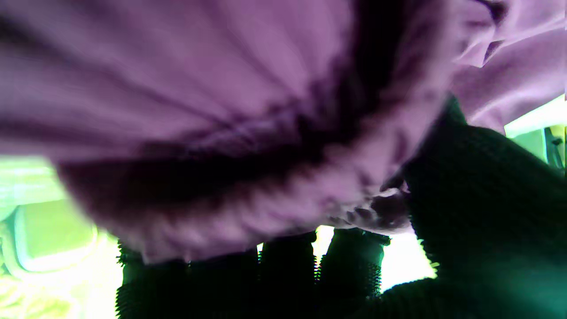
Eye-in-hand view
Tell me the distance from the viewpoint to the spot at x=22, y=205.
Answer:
36.4cm
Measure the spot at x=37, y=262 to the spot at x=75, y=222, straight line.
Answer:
6.9cm
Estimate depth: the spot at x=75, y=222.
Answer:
38.5cm
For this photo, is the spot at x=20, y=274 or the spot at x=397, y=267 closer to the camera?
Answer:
The spot at x=20, y=274
